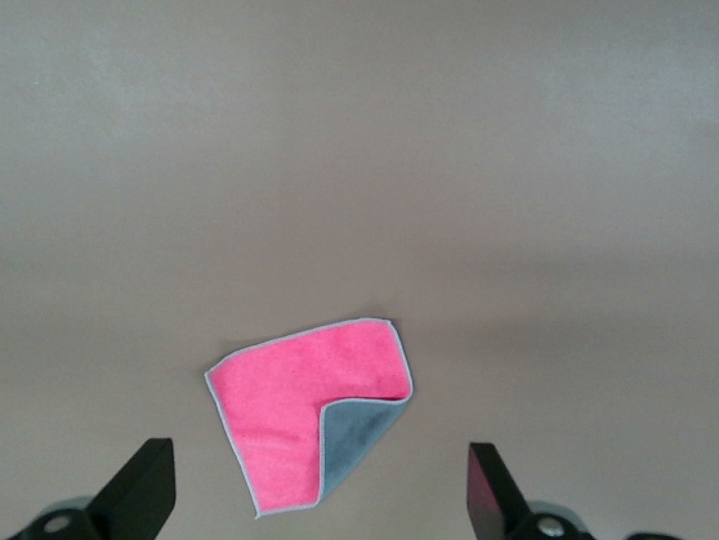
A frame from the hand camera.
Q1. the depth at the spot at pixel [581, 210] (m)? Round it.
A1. 0.58 m

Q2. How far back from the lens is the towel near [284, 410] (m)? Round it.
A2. 0.62 m

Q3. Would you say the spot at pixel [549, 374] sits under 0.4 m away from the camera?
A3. nope

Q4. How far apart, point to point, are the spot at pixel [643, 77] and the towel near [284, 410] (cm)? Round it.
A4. 57 cm

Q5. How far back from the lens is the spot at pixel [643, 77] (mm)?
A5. 548 mm

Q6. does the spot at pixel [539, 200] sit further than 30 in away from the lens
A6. nope

